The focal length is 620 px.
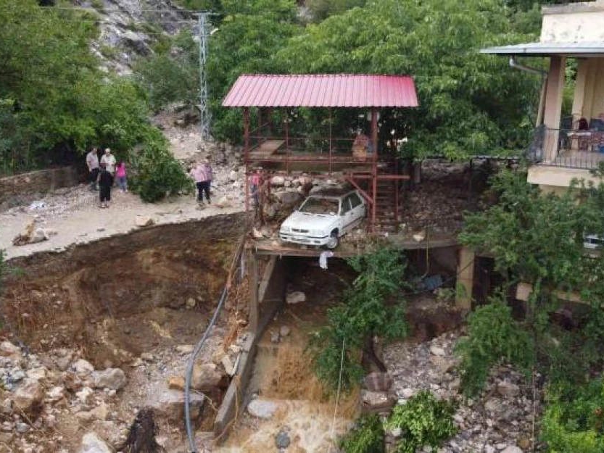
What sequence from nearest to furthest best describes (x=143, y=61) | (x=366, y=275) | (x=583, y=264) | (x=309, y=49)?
(x=583, y=264) → (x=366, y=275) → (x=309, y=49) → (x=143, y=61)

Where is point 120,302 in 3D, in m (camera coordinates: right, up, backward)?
(-5.59, -2.35, -19.15)

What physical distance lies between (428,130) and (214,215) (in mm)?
7484

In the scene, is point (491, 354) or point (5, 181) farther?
point (5, 181)

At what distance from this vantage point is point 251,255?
59.8 feet

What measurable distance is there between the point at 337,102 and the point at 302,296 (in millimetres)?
7025

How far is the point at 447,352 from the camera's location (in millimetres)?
16624

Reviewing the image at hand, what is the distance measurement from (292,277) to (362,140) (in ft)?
18.2

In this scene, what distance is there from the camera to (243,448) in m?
16.4

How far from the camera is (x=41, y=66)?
20602mm

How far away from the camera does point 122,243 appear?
19.0 m

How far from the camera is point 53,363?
54.3ft

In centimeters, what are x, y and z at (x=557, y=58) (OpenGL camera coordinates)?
(573, 378, -1412)

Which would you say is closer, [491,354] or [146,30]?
[491,354]

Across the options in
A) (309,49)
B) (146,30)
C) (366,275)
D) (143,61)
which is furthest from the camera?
(146,30)

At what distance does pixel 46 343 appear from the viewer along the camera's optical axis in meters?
17.0

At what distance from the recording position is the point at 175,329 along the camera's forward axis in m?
19.8

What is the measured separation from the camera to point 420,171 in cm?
2176

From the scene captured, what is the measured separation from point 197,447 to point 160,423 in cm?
126

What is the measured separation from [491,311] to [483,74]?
22.2 feet

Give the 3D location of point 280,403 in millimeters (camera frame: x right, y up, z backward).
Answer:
(-621, -5042, -17773)

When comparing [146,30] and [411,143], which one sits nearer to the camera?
[411,143]

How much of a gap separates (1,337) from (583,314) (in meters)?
14.2
